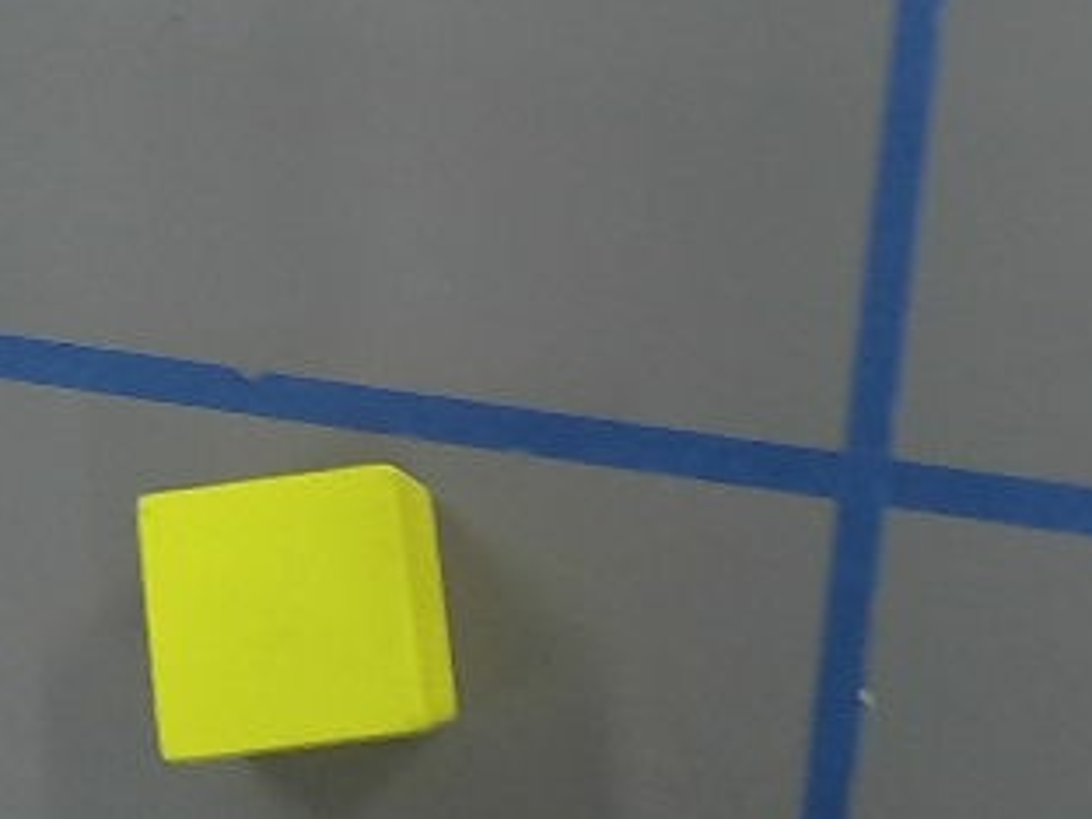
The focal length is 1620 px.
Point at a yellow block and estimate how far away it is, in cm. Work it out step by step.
Location: (299, 624)
Opposite edges: (278, 476), (310, 744)
Apparent size = sqrt((310 - 278)^2 + (744 - 476)^2) = 270 px
Physical size: about 4.9 cm
Depth = focal length * physical size / apparent size = 1620 * 4.9 / 270 = 29.4 cm
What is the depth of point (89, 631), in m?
0.35
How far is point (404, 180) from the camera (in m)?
0.36
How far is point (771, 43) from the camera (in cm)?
35.1
